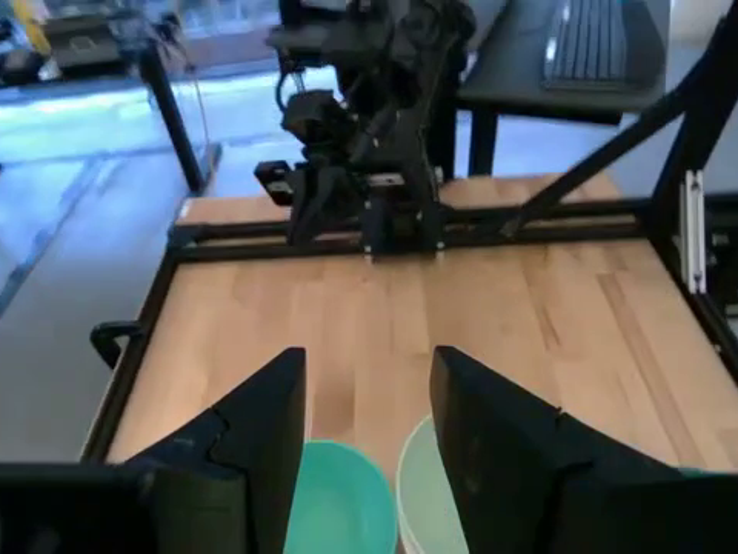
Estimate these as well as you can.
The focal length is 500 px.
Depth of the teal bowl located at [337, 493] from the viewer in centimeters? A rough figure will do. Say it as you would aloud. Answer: forty-eight centimetres
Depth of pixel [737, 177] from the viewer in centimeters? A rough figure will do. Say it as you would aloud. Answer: two hundred fourteen centimetres
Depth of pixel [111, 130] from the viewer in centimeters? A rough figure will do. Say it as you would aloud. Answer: three hundred five centimetres
